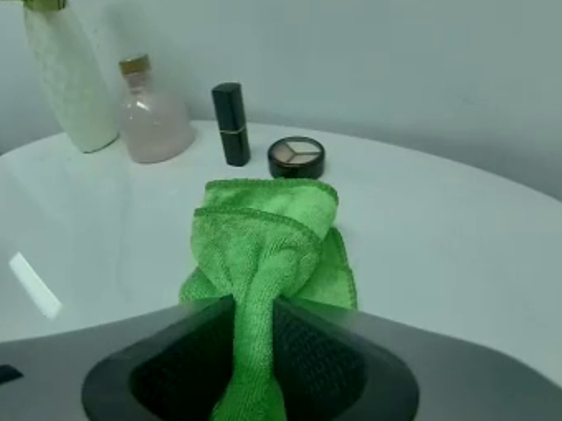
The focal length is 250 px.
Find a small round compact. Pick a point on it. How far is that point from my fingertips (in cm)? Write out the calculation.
Where the fingertips would meet: at (244, 297), depth ≈ 10.7 cm
Small round compact: at (300, 159), depth ≈ 20.2 cm
Ahead = object depth - fingertip depth = 20.2 - 10.7 = 9.5 cm
Right of the fingertips ≈ 4.0 cm
Down from the fingertips ≈ -7.0 cm
Distance = √(ahead² + right² + down²) = √(9.5² + 4.0² + (-7.0)²) = 12.5 cm
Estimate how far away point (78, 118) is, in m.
0.259
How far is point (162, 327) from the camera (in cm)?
7.4
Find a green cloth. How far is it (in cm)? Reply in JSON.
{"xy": [268, 250], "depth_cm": 11.7}
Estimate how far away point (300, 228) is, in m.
0.124
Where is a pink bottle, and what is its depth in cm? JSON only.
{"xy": [156, 119], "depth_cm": 23.8}
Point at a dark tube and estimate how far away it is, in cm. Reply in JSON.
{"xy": [228, 127], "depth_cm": 20.8}
